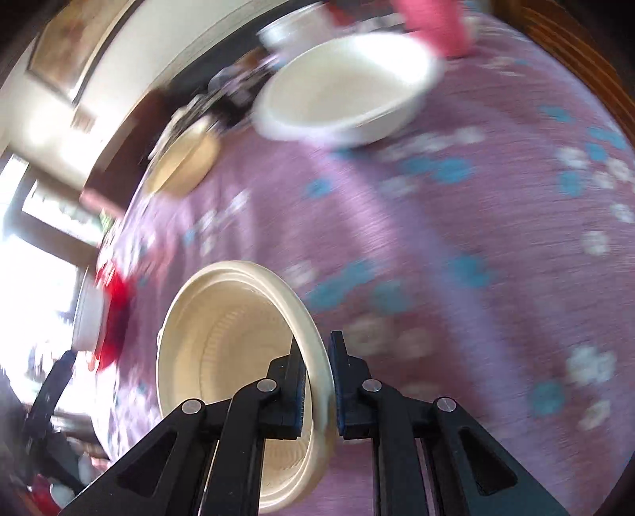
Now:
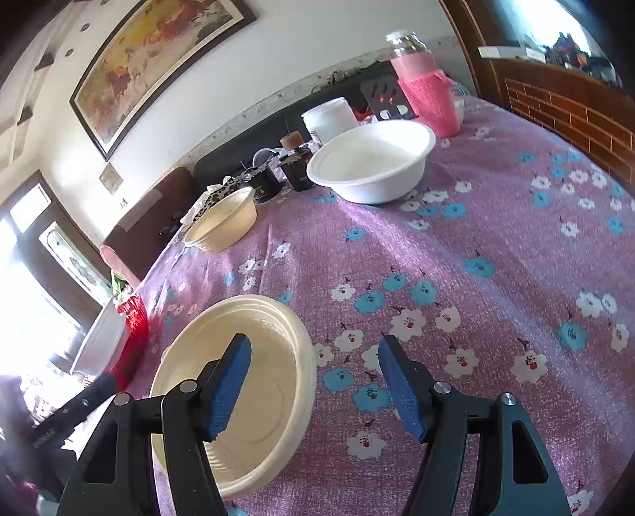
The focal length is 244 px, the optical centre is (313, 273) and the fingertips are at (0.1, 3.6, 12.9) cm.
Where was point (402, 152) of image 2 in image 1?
[387, 75]
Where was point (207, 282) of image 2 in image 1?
[172, 235]
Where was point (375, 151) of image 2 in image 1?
[349, 72]
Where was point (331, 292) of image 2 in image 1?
[288, 270]
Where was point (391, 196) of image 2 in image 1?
[368, 140]
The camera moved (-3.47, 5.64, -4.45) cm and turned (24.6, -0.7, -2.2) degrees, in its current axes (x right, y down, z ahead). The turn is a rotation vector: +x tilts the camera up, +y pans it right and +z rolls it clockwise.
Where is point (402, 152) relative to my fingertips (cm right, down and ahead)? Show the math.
Match in image 1: (387, 75)
Lens distortion: too large to triangulate
Estimated depth ≈ 26.8 cm
Right of the camera ≈ 11.3 cm
Down from the camera ≈ -15.4 cm
Offset = (right, down, depth) − fingertips = (11.3, -15.4, 26.8) − (0.1, 3.6, 12.9) = (11.2, -19.0, 13.9) cm
Would closing now pinch that exact spot? no
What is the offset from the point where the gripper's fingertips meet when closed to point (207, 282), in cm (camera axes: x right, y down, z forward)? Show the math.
Match in image 1: (172, 235)
Lens distortion: too large to triangulate
Estimated depth ≈ 33.0 cm
Right of the camera ≈ -15.4 cm
Down from the camera ≈ 1.2 cm
Offset = (right, down, depth) − fingertips = (-15.4, 1.2, 33.0) − (0.1, 3.6, 12.9) = (-15.5, -2.4, 20.1) cm
Would closing now pinch that exact spot? no
